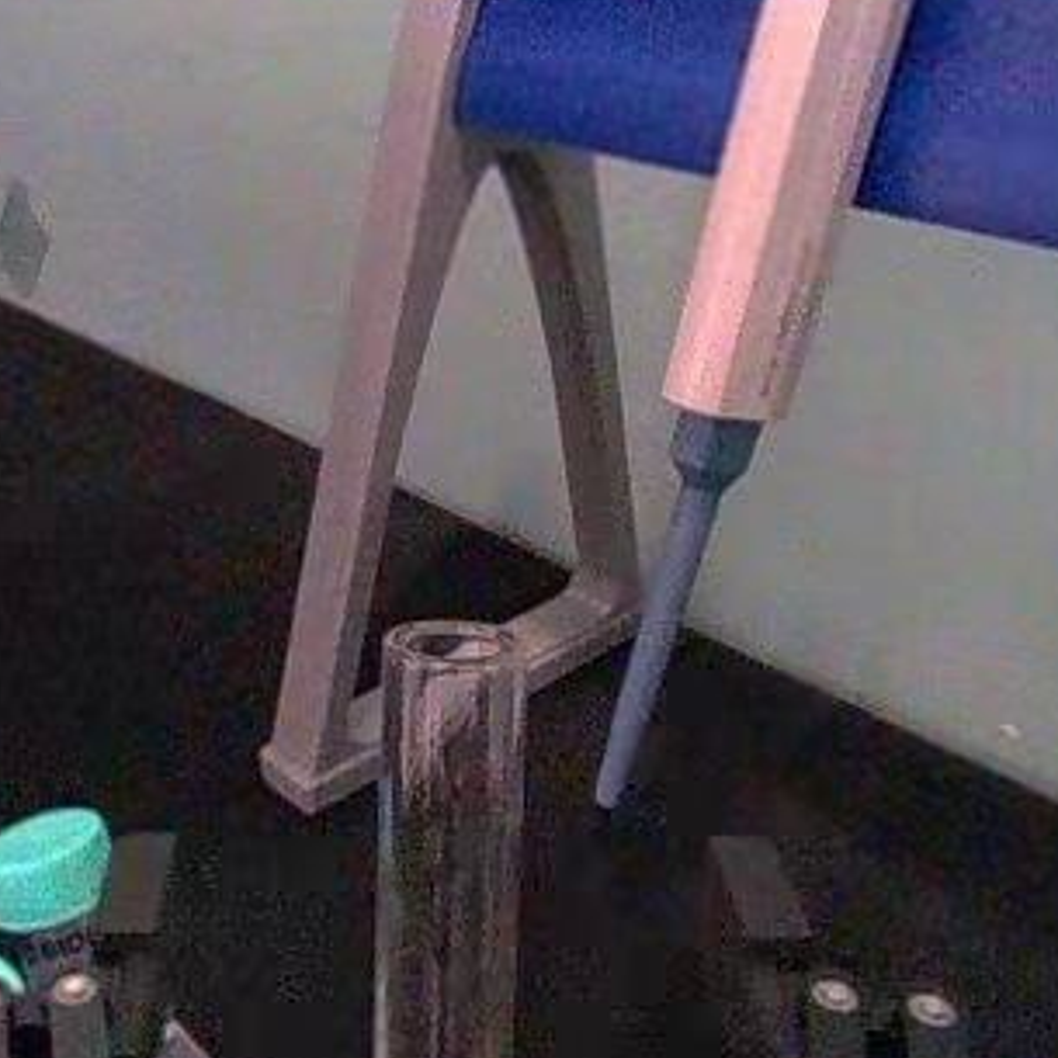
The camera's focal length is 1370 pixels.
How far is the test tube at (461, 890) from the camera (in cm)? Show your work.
True span: about 1.6 cm
Edge pixels: (380, 888), (519, 892)
Span in pixels = sqrt((519 - 380)^2 + (892 - 888)^2) = 139 px
Distance = focal length * true span / span in pixels = 1370 * 1.6 / 139 = 15.8 cm
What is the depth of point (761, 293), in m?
0.27
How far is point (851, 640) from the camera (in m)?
0.47
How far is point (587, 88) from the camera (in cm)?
33.3
